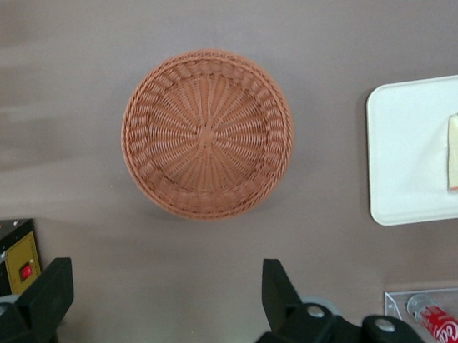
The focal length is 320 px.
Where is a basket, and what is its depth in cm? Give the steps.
Position in the image: (206, 135)
Edge pixels: (121, 134), (294, 134)
Size in pixels = 294 − 121 = 173 px
Real size ≈ 29.3 cm
Distance = focal length × real size ÷ size in pixels = 320 × 29.3 ÷ 173 = 54.2 cm
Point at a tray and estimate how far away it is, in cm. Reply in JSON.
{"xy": [409, 146], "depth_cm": 59.4}
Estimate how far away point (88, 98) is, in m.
0.602
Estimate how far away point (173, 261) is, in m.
0.657
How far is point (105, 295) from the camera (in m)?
0.677
